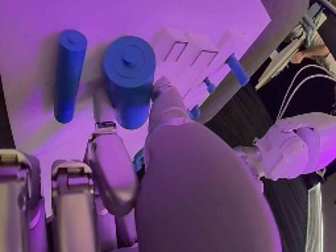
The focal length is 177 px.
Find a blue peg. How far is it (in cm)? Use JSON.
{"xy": [70, 76], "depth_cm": 8.7}
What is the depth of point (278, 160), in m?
0.315
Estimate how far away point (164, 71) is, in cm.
15.4
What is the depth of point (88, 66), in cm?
11.2
